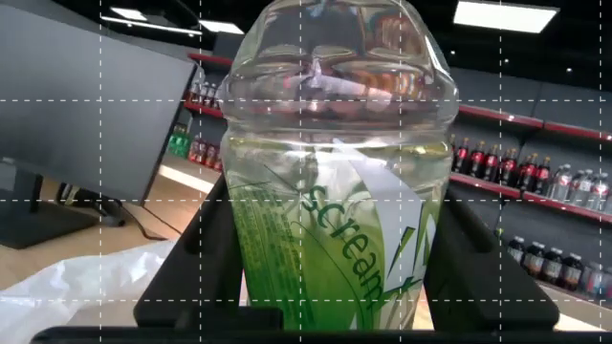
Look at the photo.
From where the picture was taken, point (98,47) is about 0.61 meters away.
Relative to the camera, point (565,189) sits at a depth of 1.48 meters.
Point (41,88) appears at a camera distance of 0.60 meters.
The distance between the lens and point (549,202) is 1.47 meters.
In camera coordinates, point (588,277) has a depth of 1.46 meters.
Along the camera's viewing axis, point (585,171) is 1.49 meters out.
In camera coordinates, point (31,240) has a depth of 0.52 meters.
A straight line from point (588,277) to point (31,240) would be 2.06 meters long.
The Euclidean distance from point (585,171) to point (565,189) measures 0.13 meters.
